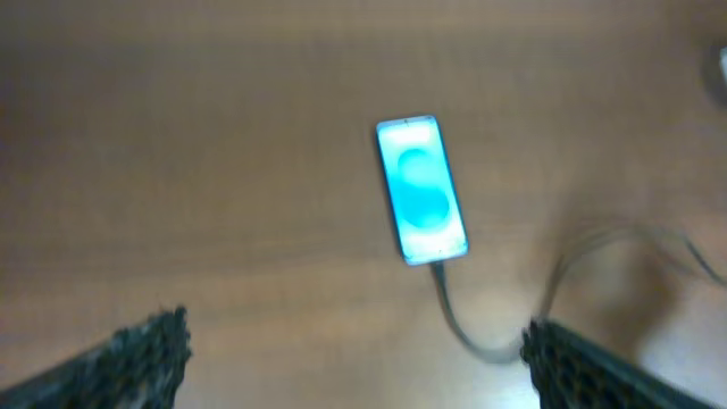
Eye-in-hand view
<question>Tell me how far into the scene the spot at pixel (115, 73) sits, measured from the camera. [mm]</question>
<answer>Around 406mm.</answer>
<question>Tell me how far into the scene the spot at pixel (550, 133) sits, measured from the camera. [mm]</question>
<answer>Around 459mm.</answer>
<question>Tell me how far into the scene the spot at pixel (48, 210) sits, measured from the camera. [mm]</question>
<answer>Around 370mm.</answer>
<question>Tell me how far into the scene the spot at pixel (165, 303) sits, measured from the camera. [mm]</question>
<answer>Around 366mm.</answer>
